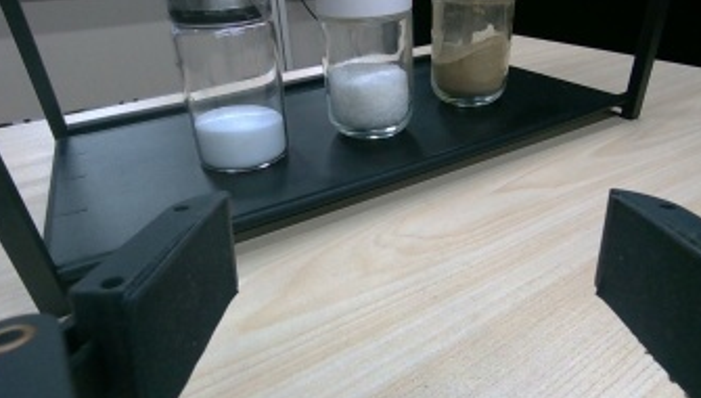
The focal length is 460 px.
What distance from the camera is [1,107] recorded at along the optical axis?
1389 millimetres

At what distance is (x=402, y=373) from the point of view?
0.517ft

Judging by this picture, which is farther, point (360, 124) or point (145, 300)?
point (360, 124)

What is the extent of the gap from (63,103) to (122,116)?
1328mm

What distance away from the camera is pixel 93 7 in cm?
138.2

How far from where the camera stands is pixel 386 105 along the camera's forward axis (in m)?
0.29

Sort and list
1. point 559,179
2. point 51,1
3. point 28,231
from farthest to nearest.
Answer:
point 51,1, point 559,179, point 28,231

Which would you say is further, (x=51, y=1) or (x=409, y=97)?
(x=51, y=1)

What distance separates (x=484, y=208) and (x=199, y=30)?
0.18m

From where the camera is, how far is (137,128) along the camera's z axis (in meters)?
0.35

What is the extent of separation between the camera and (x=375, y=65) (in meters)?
0.27

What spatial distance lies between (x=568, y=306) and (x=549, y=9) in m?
1.16

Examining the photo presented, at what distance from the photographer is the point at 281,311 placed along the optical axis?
188 mm

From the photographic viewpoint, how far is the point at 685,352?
0.07 m

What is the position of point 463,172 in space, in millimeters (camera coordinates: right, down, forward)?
(71, -16, 279)

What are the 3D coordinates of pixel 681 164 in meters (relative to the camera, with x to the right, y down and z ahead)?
(0.208, -0.022, 0.270)

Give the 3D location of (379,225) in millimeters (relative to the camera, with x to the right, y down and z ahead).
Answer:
(16, 13, 237)

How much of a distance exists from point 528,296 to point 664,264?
0.12 m

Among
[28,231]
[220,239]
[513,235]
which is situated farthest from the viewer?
[513,235]

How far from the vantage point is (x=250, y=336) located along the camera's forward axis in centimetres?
17.8

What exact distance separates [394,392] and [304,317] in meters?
0.05

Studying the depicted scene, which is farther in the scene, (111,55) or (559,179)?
(111,55)

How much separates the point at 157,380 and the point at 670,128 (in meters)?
0.37
